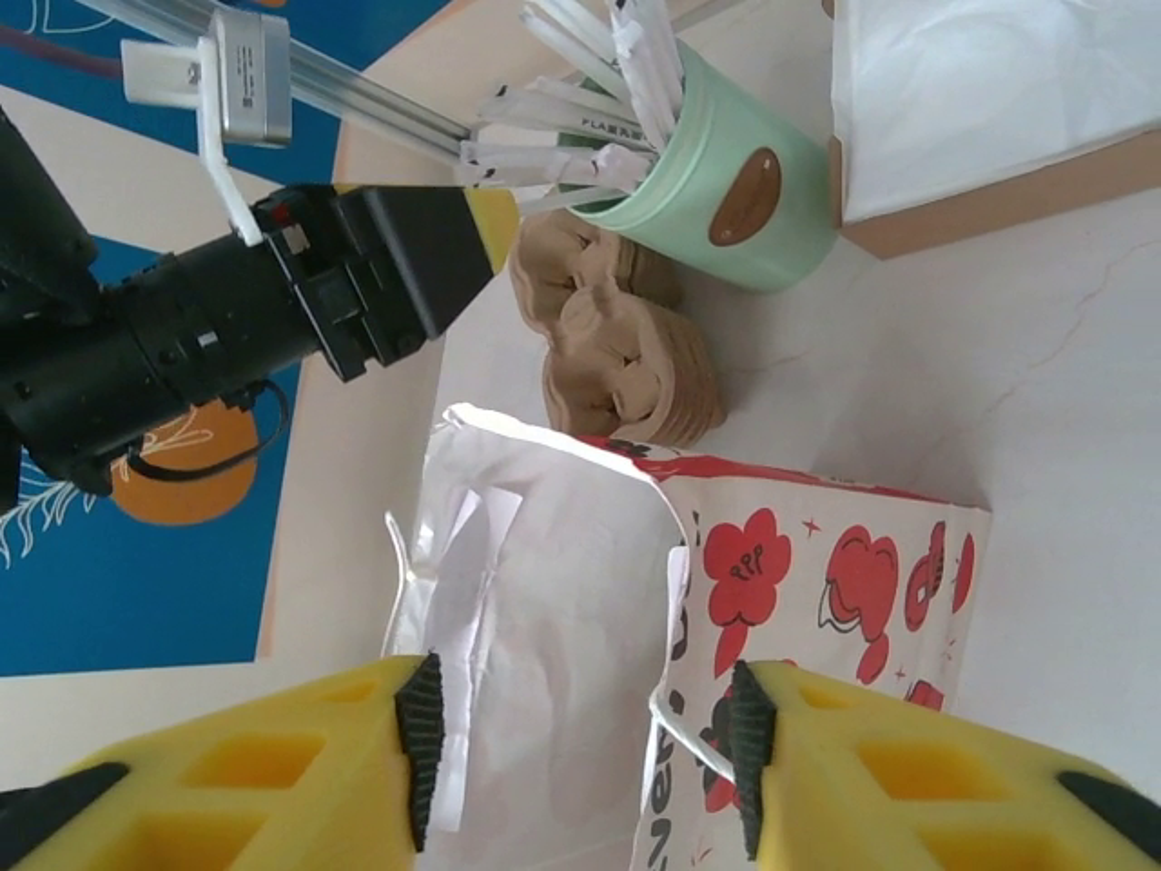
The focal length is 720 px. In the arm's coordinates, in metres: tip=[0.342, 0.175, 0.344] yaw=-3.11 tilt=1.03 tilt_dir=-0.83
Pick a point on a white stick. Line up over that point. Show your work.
White stick: at (566, 46)
Spot straight below the gripper: (1146, 637)
Gap right in the picture ≈ -0.178 m
Gap up in the picture ≈ 0.317 m
Picture right, in the arm's axes = (cos(yaw), sin(yaw)) = (cos(-3.11), sin(-3.11)) = (-1.000, -0.032)
Picture up, in the arm's axes = (-sin(yaw), cos(yaw)) = (0.032, -1.000)
Move = gap right × picture right + gap up × picture up = -0.178 × (-1.000, -0.032) + 0.317 × (0.032, -1.000) = (0.188, -0.311) m
Target = tip + move = (0.342, 0.175) + (0.188, -0.311) = (0.530, -0.136) m
Length of the move = √(0.188² + (-0.311)²) = 0.363 m
Lined up to begin with (within 0.02 m)? 0.363 ≥ 0.02, so no
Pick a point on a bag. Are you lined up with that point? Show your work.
Bag: at (586, 666)
Spot straight below the gripper: (1146, 637)
Gap right in the picture ≈ -0.200 m
Gap up in the picture ≈ -0.016 m
Picture right, in the arm's axes = (cos(yaw), sin(yaw)) = (cos(-3.11), sin(-3.11)) = (-1.000, -0.032)
Picture up, in the arm's axes = (-sin(yaw), cos(yaw)) = (0.032, -1.000)
Move = gap right × picture right + gap up × picture up = -0.200 × (-1.000, -0.032) + (-0.016) × (0.032, -1.000) = (0.199, 0.022) m
Target = tip + move = (0.342, 0.175) + (0.199, 0.022) = (0.541, 0.197) m
Length of the move = √(0.199² + 0.022²) = 0.200 m
Lined up (within 0.02 m)? 0.200 ≥ 0.02, so no
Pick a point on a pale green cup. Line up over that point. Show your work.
Pale green cup: at (755, 231)
Spot straight below the gripper: (1146, 637)
Gap right in the picture ≈ -0.137 m
Gap up in the picture ≈ 0.226 m
Picture right, in the arm's axes = (cos(yaw), sin(yaw)) = (cos(-3.11), sin(-3.11)) = (-1.000, -0.032)
Picture up, in the arm's axes = (-sin(yaw), cos(yaw)) = (0.032, -1.000)
Move = gap right × picture right + gap up × picture up = -0.137 × (-1.000, -0.032) + 0.226 × (0.032, -1.000) = (0.144, -0.222) m
Target = tip + move = (0.342, 0.175) + (0.144, -0.222) = (0.486, -0.047) m
Length of the move = √(0.144² + (-0.222)²) = 0.265 m
Lined up to begin with (within 0.02 m)? 0.265 ≥ 0.02, so no
